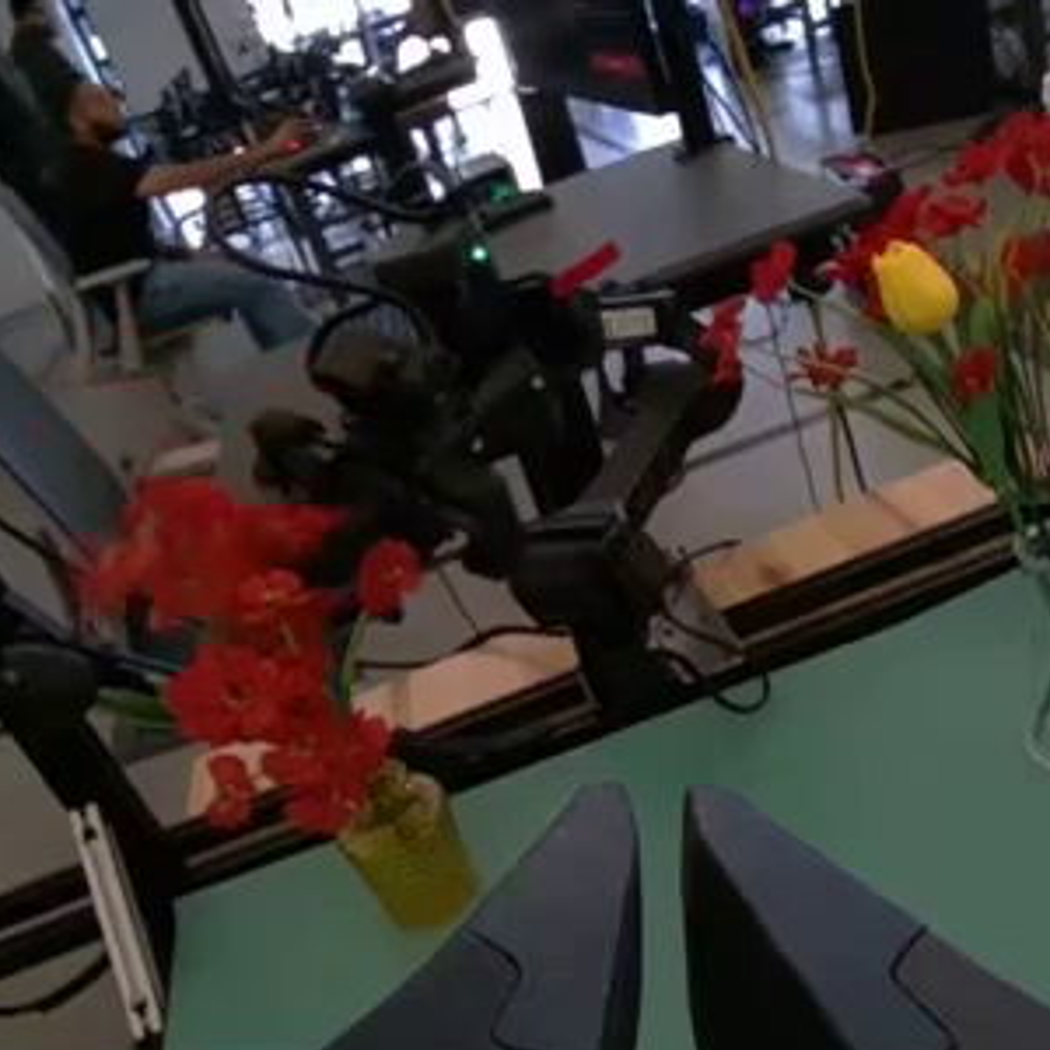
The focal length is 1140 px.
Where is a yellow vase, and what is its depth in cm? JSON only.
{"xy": [411, 852], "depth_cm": 68.3}
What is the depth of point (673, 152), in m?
1.591
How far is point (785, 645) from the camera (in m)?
0.811
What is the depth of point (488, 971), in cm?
6.8
